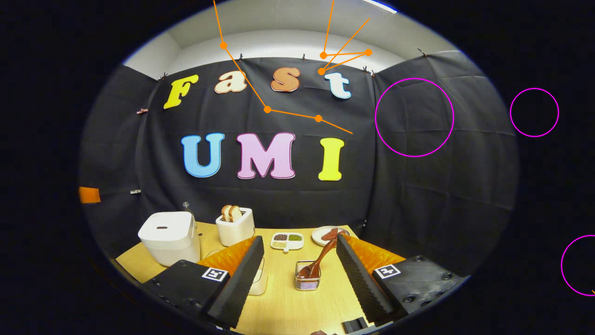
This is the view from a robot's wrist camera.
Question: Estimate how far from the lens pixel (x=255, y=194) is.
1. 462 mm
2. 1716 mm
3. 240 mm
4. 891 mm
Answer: 4

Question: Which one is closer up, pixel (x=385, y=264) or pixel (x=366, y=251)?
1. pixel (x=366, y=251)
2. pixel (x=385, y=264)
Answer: 2

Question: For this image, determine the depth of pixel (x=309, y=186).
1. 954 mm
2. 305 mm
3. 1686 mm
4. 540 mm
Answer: 1

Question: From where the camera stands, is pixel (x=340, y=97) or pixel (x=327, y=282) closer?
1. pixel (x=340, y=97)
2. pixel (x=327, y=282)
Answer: 2

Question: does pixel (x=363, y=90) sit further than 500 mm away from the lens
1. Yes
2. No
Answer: 1

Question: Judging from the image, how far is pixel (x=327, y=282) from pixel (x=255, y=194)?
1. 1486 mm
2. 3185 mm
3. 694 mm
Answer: 3

